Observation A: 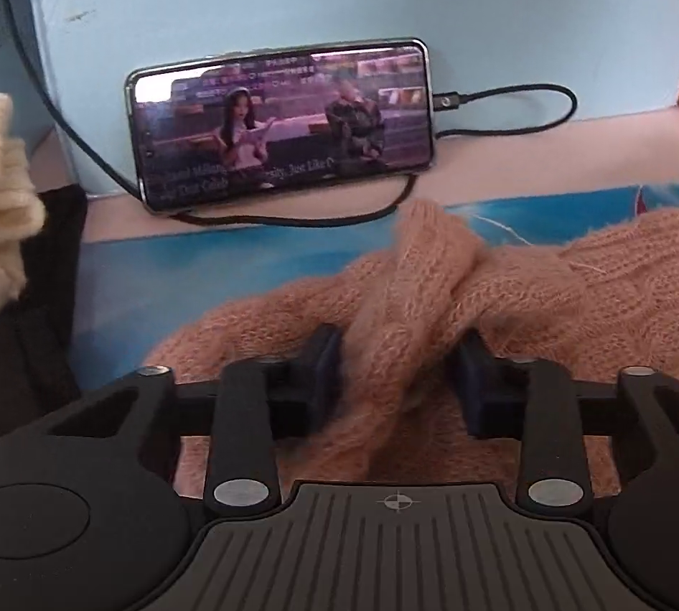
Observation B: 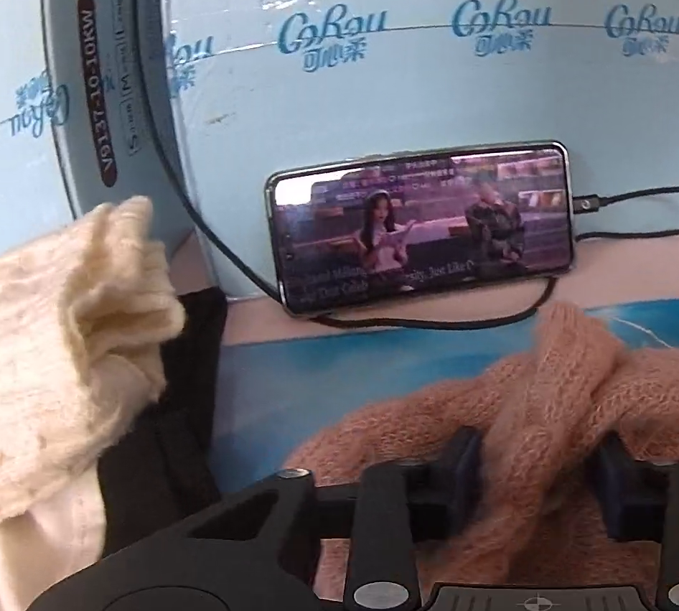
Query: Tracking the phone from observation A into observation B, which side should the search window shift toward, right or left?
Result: right
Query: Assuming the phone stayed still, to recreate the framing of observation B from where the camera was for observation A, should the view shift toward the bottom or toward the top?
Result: toward the top
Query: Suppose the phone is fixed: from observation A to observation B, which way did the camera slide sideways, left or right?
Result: left
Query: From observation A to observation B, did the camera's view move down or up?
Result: up
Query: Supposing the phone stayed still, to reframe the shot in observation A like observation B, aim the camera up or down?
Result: up
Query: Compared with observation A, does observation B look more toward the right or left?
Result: left
